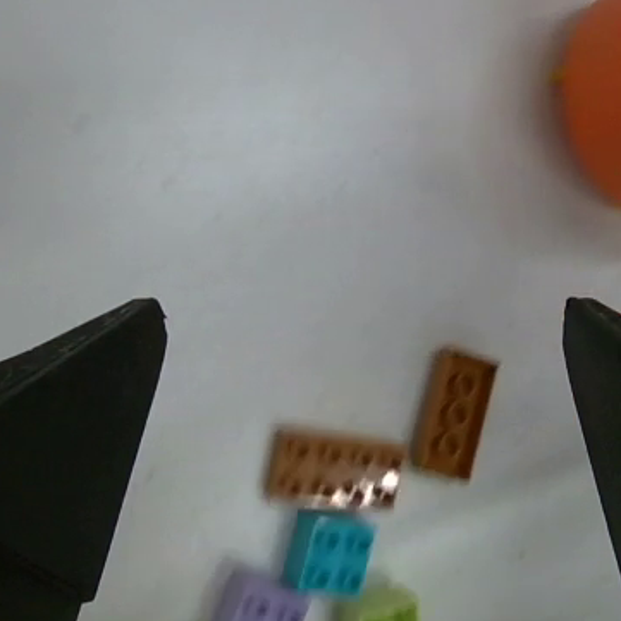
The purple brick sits 28.0 cm from the camera.
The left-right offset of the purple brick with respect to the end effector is 4.6 cm left.
